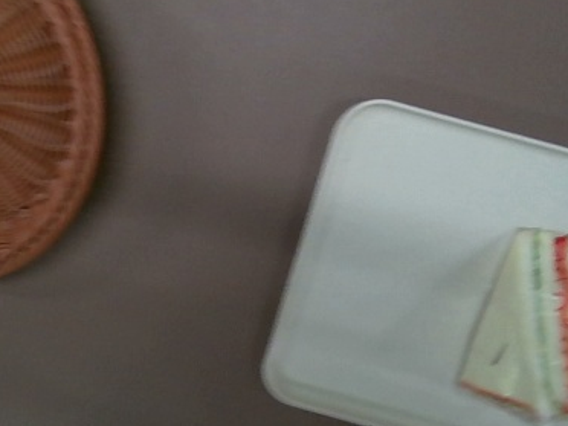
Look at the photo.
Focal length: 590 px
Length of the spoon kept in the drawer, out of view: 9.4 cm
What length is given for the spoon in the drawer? 9.4 cm
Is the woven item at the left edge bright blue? No, the woven item is reddish-brown.
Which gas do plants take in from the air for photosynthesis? Carbon dioxide
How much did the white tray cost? The photo can't show what the tray cost.
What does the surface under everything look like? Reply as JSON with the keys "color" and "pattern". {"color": "greyish-brown", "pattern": "plain"}
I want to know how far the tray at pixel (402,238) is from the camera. 48.3 cm
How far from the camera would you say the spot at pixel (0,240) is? 45.3 cm
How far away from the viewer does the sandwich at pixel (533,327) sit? 49.6 cm
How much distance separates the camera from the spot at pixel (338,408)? 51.3 cm
